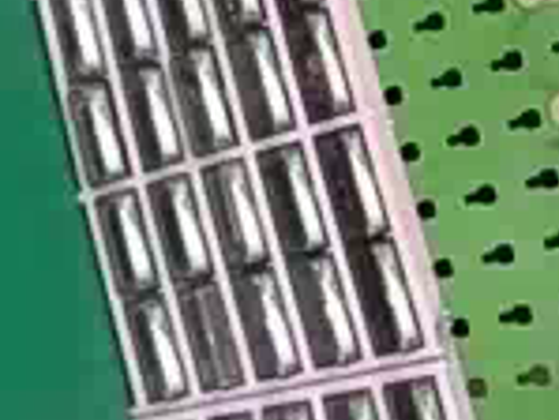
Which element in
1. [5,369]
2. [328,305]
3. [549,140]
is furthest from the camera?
[549,140]

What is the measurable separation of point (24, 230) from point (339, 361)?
0.226 m

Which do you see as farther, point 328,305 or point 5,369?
point 328,305

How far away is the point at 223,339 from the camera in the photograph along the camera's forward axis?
1.889 ft

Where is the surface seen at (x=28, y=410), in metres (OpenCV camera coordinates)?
(-0.153, 0.121, 0.494)

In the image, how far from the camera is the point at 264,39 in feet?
1.814

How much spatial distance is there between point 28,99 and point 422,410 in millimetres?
340

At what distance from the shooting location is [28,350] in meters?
0.507

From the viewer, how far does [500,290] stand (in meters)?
0.682

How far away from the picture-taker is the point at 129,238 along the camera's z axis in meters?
0.584

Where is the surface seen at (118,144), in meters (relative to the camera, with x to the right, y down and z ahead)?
(-0.118, -0.048, 0.580)

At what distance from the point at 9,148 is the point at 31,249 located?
2.72 inches

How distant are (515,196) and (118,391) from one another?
0.348 meters

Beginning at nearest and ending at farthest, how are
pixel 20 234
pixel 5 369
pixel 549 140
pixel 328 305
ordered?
pixel 5 369 → pixel 20 234 → pixel 328 305 → pixel 549 140

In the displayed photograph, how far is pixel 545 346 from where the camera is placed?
67.6 cm

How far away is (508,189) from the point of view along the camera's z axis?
2.215 feet

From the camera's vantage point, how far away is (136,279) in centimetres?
58.5

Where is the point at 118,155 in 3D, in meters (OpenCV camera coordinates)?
(-0.118, -0.040, 0.580)

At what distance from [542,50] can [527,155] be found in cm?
8.6

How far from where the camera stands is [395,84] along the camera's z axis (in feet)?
2.269

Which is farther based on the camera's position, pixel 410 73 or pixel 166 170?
pixel 410 73

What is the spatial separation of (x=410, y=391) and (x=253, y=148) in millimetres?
190

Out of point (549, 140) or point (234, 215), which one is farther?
point (549, 140)
